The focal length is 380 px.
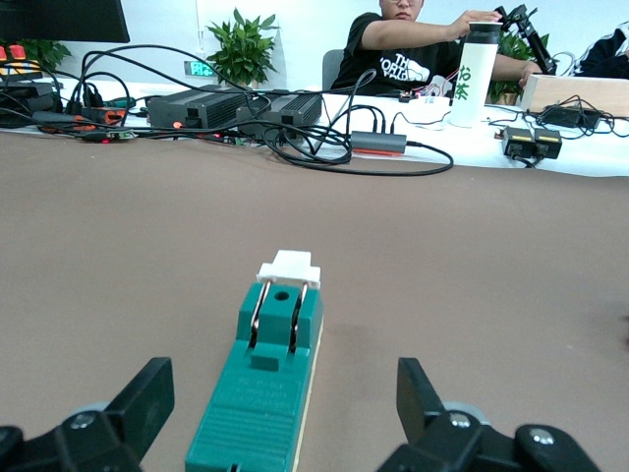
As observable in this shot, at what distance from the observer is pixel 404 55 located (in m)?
1.609

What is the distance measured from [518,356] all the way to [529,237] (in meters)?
0.187

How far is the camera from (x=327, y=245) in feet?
1.206

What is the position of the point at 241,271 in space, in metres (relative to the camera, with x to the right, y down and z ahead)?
(-0.065, 0.027, 0.324)

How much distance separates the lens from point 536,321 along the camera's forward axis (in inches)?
11.02

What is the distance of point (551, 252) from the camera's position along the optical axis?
369 millimetres

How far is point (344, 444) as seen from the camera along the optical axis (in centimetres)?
19.1

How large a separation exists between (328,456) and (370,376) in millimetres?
57

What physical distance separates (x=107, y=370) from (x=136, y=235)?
173 mm

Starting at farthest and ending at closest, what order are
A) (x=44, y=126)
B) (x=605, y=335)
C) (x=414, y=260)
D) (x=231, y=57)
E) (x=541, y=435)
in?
(x=231, y=57) > (x=44, y=126) > (x=414, y=260) > (x=605, y=335) > (x=541, y=435)

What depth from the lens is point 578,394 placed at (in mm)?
224

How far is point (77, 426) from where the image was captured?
10.1cm

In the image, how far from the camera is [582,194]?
50.3 cm

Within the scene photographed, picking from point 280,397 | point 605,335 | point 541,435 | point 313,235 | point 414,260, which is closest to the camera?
point 541,435

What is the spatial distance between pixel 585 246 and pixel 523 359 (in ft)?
0.667

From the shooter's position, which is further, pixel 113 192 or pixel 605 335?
pixel 113 192

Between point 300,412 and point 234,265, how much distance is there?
17.7cm

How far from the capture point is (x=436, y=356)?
0.812ft

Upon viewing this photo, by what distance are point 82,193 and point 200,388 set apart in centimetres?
34.9

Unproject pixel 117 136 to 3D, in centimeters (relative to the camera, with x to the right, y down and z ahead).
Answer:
(-34.2, -17.9, 64.8)

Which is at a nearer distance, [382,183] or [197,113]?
[382,183]

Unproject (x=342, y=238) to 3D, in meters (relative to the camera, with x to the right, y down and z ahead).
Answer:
(0.025, -0.002, 0.380)

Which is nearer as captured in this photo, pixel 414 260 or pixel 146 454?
pixel 146 454
